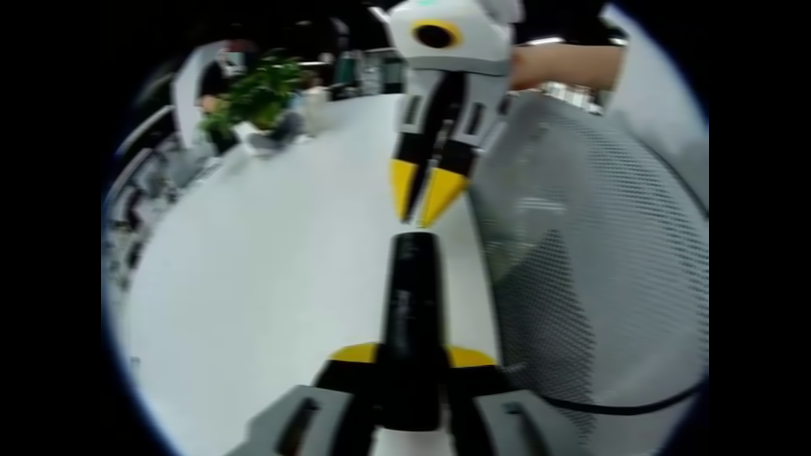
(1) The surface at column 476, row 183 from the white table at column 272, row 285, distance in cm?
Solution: around 26.6 centimeters
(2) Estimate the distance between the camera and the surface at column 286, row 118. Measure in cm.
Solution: around 40.9 centimeters
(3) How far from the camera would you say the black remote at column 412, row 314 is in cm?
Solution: around 11.4 centimeters
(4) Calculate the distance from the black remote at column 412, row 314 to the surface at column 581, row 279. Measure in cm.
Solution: around 13.5 centimeters
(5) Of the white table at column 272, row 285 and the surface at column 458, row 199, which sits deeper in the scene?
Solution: the surface at column 458, row 199
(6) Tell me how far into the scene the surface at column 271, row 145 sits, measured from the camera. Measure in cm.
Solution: around 36.2 centimeters
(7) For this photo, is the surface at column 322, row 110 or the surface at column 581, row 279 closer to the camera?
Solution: the surface at column 581, row 279
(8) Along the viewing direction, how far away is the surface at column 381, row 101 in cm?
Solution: around 86.0 centimeters
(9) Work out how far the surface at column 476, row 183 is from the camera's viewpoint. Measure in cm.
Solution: around 25.1 centimeters
